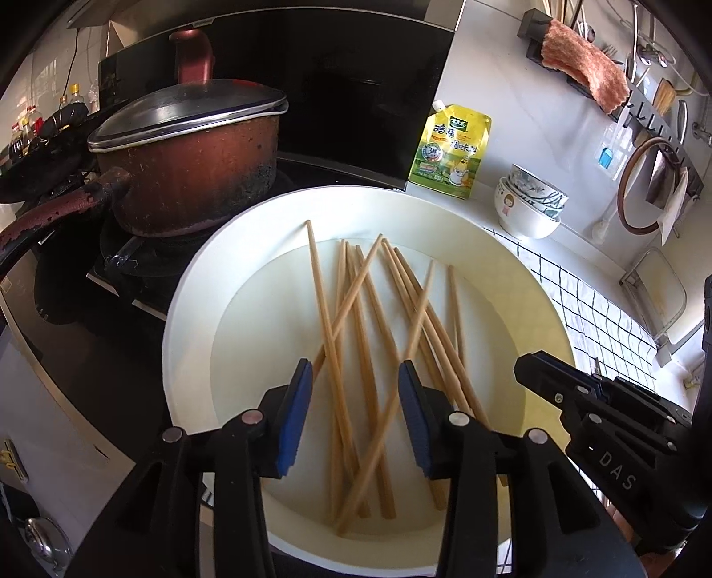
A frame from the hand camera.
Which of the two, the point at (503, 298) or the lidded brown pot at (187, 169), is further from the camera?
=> The point at (503, 298).
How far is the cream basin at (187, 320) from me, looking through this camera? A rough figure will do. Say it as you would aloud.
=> Fourteen centimetres.
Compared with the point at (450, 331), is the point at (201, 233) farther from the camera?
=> No.
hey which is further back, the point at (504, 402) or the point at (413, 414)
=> The point at (504, 402).
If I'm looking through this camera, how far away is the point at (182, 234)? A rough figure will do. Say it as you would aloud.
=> Eighteen centimetres.
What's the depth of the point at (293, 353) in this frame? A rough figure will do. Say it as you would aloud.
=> Nineteen centimetres.
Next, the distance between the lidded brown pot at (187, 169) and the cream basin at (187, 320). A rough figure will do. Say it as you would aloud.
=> Ten centimetres.
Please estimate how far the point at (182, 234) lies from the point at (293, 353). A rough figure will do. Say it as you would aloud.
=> Thirteen centimetres.
